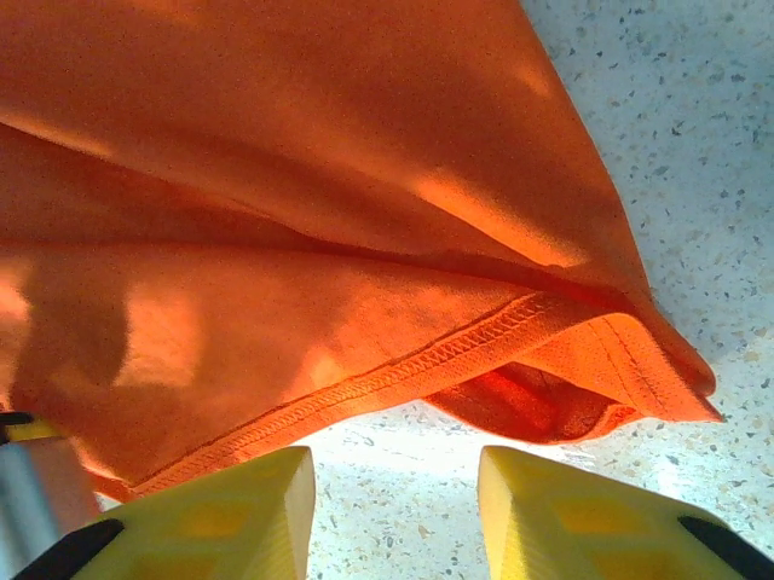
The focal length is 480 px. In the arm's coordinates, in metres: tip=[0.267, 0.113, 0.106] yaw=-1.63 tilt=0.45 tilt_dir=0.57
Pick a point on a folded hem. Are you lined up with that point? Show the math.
Folded hem: pixel (423, 364)
Where the gripper would land: (454, 373)
Error right in the image ~ -0.011 m
Error up in the image ~ 0.001 m
Image right, in the arm's axes = (cos(yaw), sin(yaw)) = (cos(-1.63), sin(-1.63)) = (-0.059, -0.998)
Image up, in the arm's axes = (-sin(yaw), cos(yaw)) = (0.998, -0.059)
Move = error right * image right + error up * image up = -0.011 * (-0.059, -0.998) + 0.001 * (0.998, -0.059) = (0.002, 0.011) m
New position = tip + move = (0.267, 0.113) + (0.002, 0.011) = (0.269, 0.124) m
Length of the move = sqrt(0.002**2 + 0.011**2) = 0.011 m
Lined up (within 0.02 m)? 0.011 < 0.02, so yes
